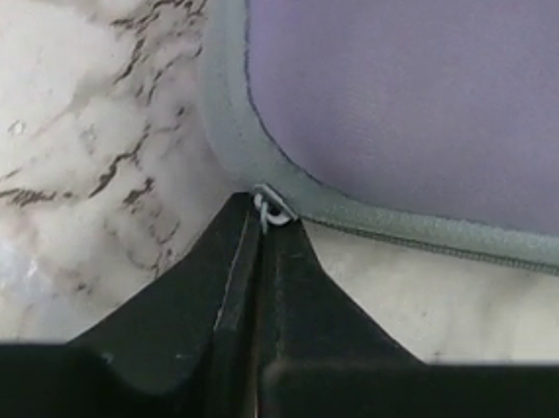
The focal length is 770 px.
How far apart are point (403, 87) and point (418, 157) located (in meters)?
0.011

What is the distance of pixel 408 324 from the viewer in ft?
0.539

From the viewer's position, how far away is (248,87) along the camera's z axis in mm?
112

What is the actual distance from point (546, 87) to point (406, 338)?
0.067 meters

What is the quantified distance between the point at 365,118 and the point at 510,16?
0.094ft

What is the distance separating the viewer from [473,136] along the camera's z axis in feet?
0.384

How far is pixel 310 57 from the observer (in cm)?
11.1

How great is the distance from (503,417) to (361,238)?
128 mm

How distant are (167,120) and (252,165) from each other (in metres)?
0.037

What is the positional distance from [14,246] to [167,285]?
57 millimetres

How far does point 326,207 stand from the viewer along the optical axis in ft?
0.420

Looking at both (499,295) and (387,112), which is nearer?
(387,112)

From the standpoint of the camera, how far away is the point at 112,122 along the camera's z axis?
149 mm

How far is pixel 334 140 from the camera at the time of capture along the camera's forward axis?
0.374 ft

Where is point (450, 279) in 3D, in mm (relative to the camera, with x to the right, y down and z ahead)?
(37, 15, 167)

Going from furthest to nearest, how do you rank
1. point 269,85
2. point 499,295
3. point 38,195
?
point 499,295 → point 38,195 → point 269,85

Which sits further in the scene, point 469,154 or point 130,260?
point 130,260

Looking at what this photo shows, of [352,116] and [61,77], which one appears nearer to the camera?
[352,116]

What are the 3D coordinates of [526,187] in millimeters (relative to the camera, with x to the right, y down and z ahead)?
(39, -4, 121)

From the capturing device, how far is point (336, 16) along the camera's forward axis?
11.2 cm

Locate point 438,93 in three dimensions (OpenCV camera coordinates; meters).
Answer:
(0.024, -0.018, 0.115)

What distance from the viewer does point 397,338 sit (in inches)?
6.45

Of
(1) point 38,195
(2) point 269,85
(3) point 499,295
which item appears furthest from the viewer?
(3) point 499,295
